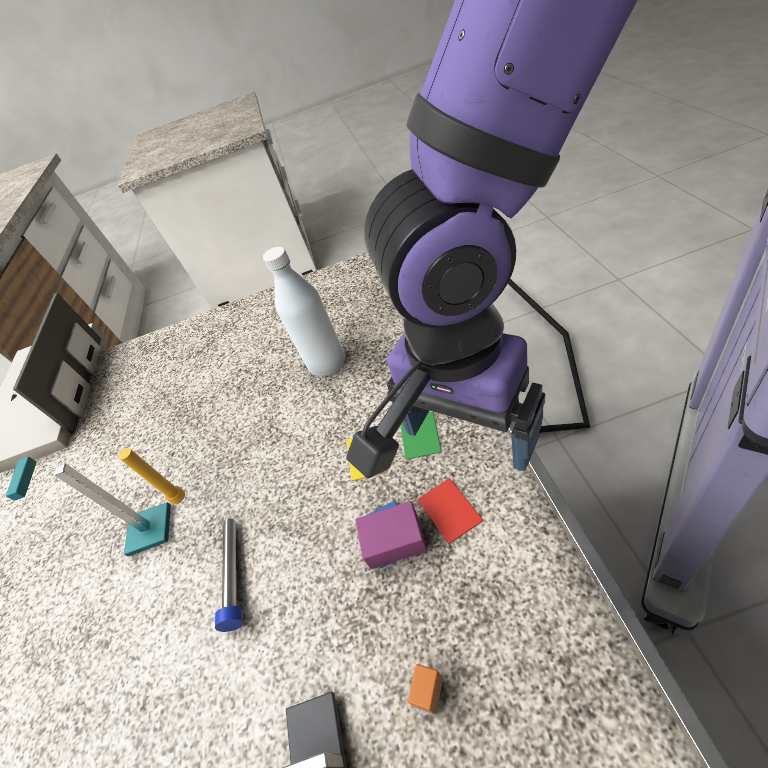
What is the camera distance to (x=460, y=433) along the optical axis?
62.6 cm

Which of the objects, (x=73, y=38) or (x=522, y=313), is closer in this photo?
(x=522, y=313)

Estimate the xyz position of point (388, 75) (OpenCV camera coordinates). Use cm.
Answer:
(4.3, -298.0, 444.1)

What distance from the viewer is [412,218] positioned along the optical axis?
240 mm

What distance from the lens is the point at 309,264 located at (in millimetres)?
2441

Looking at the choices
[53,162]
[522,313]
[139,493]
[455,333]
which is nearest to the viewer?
[455,333]

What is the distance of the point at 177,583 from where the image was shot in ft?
1.915

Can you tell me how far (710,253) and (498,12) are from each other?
217.7 cm

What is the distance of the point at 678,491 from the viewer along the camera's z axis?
111.9 cm

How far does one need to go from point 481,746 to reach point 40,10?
5.250 meters

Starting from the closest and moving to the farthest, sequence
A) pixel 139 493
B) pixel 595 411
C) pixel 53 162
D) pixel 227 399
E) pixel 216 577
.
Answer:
pixel 216 577, pixel 139 493, pixel 227 399, pixel 595 411, pixel 53 162

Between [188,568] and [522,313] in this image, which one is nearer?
[188,568]

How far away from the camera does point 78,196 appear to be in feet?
14.554

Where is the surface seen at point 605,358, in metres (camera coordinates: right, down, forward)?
(0.808, -0.093, 1.676)

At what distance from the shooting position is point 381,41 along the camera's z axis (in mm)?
4240

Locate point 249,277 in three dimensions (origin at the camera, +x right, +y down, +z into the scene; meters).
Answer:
(-0.703, -0.557, 2.404)

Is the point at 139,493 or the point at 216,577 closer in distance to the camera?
the point at 216,577

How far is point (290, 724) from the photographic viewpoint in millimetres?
443

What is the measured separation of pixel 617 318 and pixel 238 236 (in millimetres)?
1742

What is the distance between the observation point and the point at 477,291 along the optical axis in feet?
0.844

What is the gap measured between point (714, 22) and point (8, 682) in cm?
510.5

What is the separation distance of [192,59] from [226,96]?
364 mm

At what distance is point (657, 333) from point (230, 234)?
190.6cm
